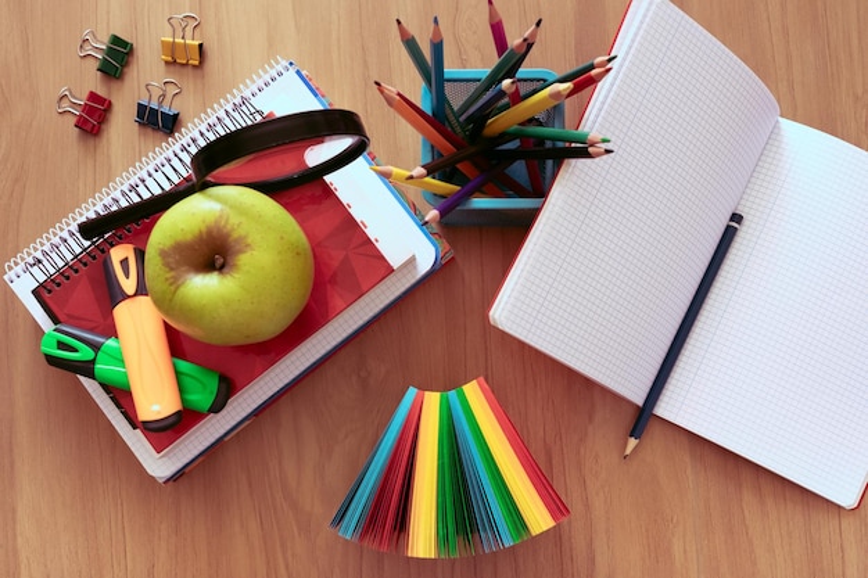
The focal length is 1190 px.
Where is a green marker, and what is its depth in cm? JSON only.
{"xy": [114, 369], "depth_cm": 71.0}
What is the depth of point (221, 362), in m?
0.721
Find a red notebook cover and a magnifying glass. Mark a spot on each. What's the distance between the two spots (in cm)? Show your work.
Red notebook cover: at (244, 361), depth ~ 72.1 cm
Magnifying glass: at (255, 161), depth ~ 71.9 cm
Gap across the image ~ 12.1 cm
Depth gap = 72.1 - 71.9 = 0.2 cm
Straight-line distance = sqrt(gap across the image**2 + depth gap**2) = sqrt(12.1**2 + 0.2**2) = 12.1 cm
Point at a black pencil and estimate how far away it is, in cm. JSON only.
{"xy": [682, 331], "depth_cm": 73.8}
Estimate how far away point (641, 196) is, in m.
0.699
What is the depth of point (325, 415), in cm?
76.5
